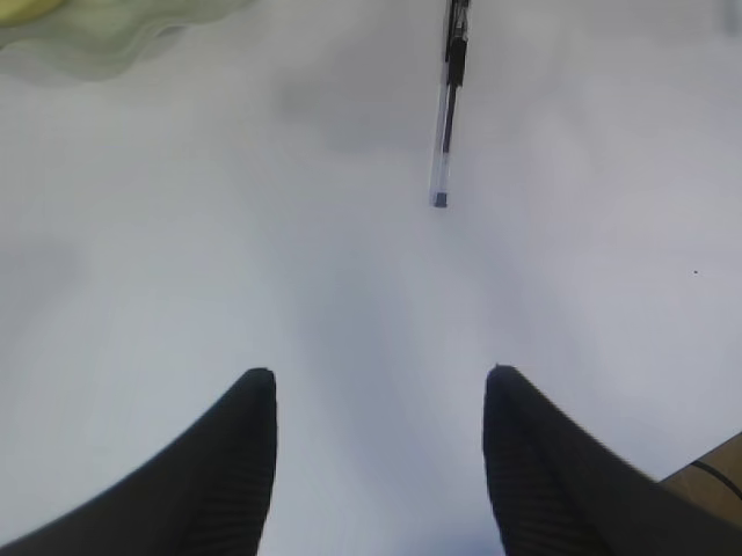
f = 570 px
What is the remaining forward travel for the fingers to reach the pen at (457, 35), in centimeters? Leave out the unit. 30.4
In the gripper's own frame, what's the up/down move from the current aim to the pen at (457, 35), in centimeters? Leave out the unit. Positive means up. 7.5
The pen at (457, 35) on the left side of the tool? nope
